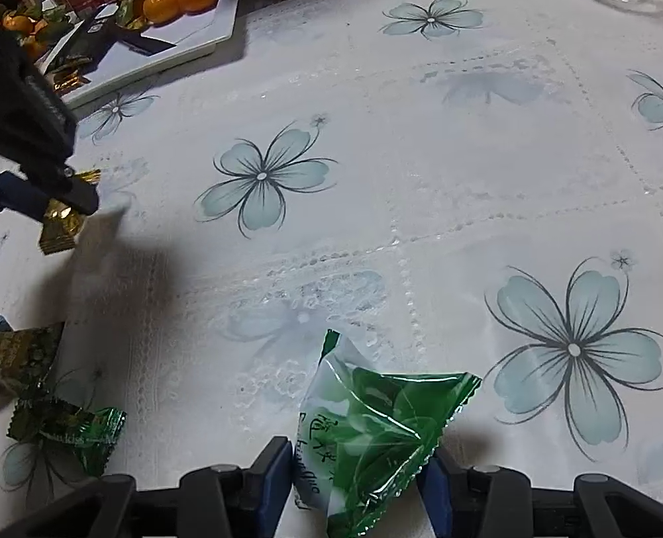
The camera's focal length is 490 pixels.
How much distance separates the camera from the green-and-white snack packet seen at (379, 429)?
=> 0.126 m
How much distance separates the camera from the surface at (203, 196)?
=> 0.275 m
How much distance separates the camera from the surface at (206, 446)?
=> 0.192 m
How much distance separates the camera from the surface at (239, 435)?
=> 0.191 m
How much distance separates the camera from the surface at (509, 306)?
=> 0.193 m
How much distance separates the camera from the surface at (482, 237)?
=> 0.214 m
